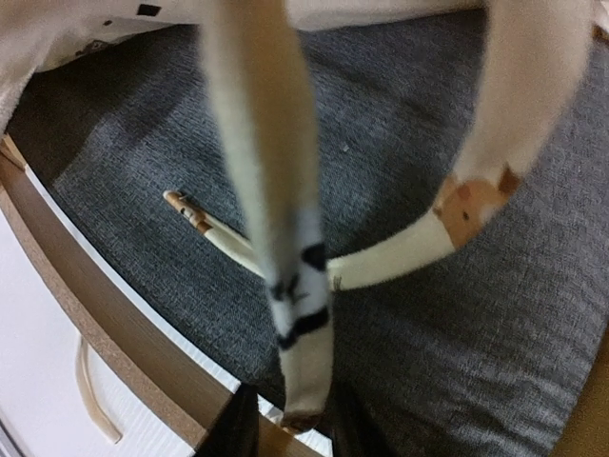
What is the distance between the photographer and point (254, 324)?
131 mm

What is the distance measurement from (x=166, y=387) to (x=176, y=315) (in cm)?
4.2

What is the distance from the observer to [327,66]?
17.0 cm

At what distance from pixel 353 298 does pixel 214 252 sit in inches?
2.51

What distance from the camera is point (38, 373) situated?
19.8 centimetres

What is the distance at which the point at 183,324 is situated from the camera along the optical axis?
13.4 centimetres

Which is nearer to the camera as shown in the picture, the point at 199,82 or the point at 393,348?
the point at 393,348

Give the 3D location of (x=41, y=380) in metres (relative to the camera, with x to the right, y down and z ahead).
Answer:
(-0.216, 0.127, 0.196)

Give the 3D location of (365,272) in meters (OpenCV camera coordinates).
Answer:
(0.028, 0.018, 0.130)

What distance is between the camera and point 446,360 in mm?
113

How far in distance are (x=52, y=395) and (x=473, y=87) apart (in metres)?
0.369

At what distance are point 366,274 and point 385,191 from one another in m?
0.039

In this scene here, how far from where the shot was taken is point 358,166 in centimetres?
15.0

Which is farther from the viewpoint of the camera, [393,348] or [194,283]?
[194,283]

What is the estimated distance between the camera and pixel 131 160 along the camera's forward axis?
168 mm

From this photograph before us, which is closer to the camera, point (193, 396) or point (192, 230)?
point (193, 396)

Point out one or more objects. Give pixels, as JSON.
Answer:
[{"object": "dangling cover tie", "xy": [285, 238]}]

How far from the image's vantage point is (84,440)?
0.178 metres
